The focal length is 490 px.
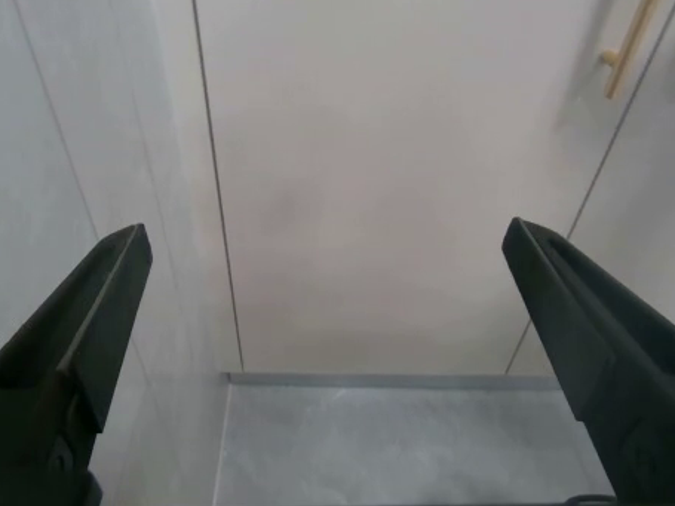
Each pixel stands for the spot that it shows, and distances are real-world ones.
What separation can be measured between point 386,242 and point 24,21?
1.386 ft

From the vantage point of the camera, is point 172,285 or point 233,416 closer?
point 172,285

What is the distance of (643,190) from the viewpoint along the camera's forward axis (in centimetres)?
55.1

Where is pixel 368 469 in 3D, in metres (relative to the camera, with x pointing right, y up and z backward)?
(0.045, -0.325, -0.730)

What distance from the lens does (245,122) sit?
470mm

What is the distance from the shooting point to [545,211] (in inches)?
22.18

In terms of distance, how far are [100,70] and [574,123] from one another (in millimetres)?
427

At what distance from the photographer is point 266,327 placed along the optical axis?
0.67 meters

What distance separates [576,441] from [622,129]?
0.51 m

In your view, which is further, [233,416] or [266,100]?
[233,416]

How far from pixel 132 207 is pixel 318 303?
322 millimetres

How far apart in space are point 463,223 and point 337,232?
0.14m

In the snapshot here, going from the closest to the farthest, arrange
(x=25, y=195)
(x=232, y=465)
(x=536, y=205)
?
(x=25, y=195)
(x=536, y=205)
(x=232, y=465)

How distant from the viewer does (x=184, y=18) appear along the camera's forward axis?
0.40 meters

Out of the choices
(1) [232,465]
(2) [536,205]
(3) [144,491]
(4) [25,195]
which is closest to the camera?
(4) [25,195]

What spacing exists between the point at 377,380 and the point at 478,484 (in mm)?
211

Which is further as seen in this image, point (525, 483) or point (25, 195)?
point (525, 483)

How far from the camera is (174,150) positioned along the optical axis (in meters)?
0.47

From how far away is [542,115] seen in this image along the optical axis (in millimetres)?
485

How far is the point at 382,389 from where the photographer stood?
32.54 inches

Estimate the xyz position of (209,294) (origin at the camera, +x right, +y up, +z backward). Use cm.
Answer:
(-16.7, -5.4, -62.1)

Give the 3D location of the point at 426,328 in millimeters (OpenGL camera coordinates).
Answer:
(122, -106, -689)

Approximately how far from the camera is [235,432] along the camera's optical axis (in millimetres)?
748
